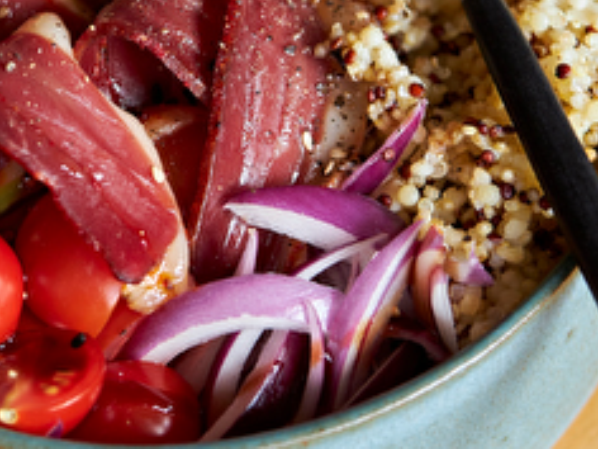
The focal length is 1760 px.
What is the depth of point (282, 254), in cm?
29.5
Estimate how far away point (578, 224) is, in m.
0.268
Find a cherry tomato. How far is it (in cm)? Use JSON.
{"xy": [31, 381], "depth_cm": 27.1}
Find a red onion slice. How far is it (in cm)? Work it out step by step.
Position in the image: (226, 313)
Endpoints: (122, 348), (333, 290)
Size in the image = √((333 - 122)² + (348 - 290)²) = 219 px
True size ≈ 3.5 cm
Depth = focal length · true size / size in the image = 1760 · 3.5 / 219 = 28.1 cm
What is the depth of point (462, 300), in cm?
28.6
